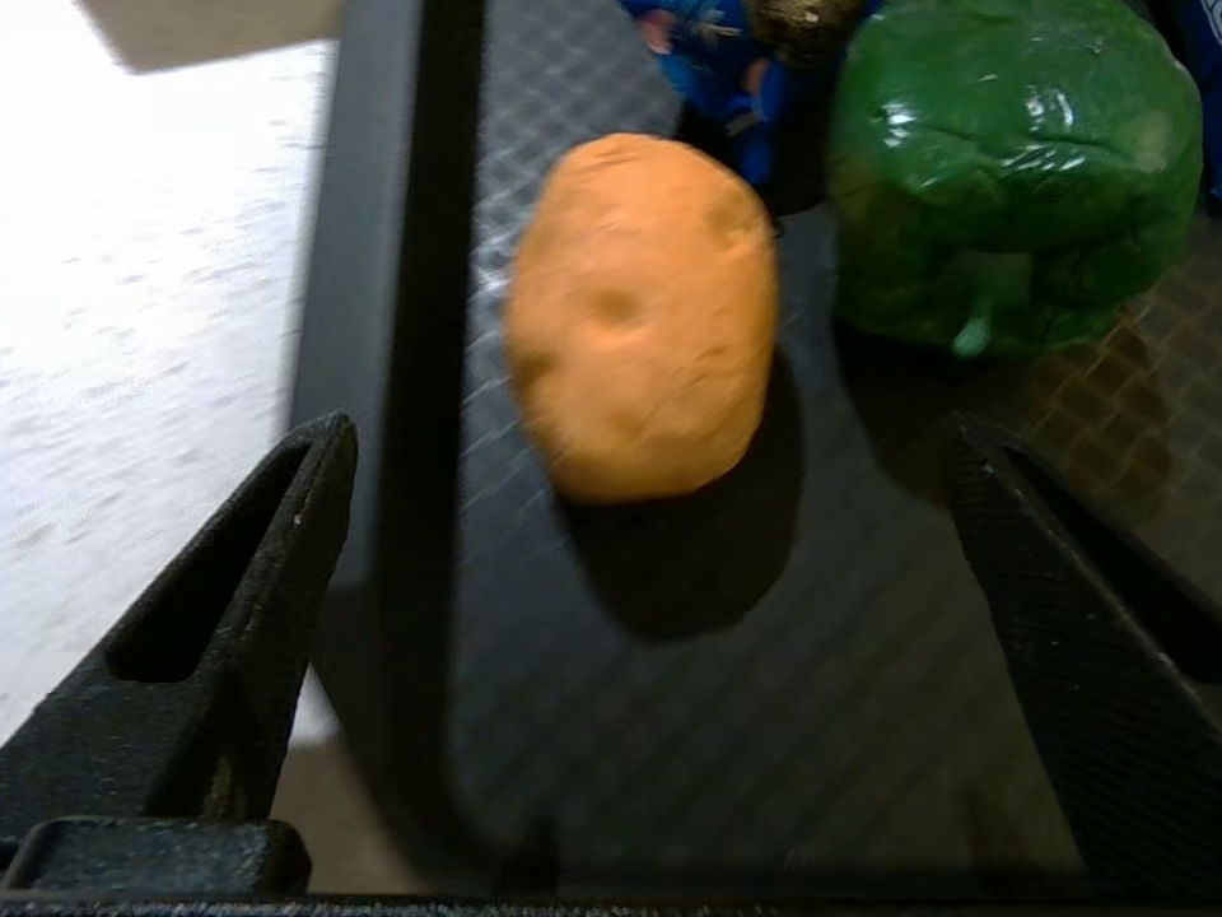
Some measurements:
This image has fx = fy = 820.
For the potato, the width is 2 inches.
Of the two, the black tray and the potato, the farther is the black tray.
